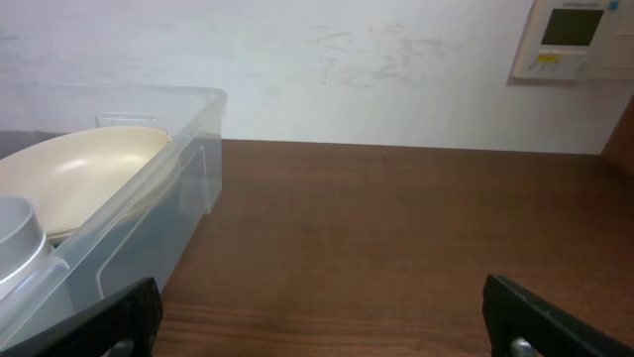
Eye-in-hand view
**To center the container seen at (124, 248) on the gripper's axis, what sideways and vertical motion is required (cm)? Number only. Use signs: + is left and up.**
(+13.0, -6.4)

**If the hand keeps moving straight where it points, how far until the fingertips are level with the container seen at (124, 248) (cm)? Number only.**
10.6

